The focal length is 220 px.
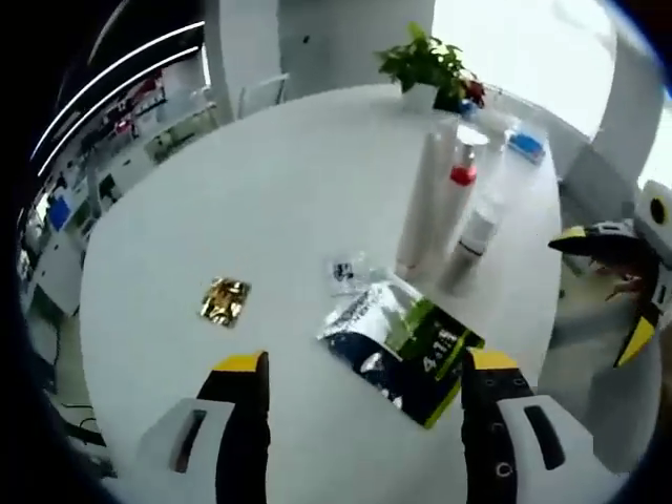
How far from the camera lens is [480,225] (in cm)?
17.2

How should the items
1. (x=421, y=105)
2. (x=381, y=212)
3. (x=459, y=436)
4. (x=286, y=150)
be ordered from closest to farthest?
1. (x=459, y=436)
2. (x=381, y=212)
3. (x=286, y=150)
4. (x=421, y=105)

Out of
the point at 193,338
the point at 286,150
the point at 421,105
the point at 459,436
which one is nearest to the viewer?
the point at 459,436

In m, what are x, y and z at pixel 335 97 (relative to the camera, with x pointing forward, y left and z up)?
(0.880, 0.111, 0.793)

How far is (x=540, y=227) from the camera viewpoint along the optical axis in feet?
1.115

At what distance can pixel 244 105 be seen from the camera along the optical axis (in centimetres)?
74.0

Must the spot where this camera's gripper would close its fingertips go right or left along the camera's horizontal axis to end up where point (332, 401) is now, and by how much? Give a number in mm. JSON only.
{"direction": "left", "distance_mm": 23}

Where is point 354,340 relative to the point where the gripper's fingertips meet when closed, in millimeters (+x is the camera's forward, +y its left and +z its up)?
(98, 1, -35)

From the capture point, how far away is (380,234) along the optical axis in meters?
0.316

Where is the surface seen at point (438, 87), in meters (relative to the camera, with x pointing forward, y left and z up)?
(0.660, -0.326, 0.693)

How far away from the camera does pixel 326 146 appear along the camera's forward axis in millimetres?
493

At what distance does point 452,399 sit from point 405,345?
0.080m

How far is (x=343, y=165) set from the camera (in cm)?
43.3

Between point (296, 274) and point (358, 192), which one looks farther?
point (358, 192)

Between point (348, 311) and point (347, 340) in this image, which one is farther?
point (348, 311)

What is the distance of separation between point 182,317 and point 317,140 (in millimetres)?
509

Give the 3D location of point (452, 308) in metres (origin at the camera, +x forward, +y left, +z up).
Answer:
(0.246, -0.113, -0.059)

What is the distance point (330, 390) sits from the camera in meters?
0.192

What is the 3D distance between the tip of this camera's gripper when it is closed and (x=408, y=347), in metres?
0.116

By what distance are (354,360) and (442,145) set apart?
209 millimetres

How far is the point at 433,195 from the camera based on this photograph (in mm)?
167

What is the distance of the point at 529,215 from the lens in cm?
35.9

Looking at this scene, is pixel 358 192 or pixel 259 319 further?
pixel 358 192

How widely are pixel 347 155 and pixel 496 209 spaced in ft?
1.226

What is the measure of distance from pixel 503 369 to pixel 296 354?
0.197m

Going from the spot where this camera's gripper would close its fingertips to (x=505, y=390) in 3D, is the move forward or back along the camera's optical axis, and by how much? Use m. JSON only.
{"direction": "back", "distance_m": 0.063}

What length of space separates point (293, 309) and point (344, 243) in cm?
11.5
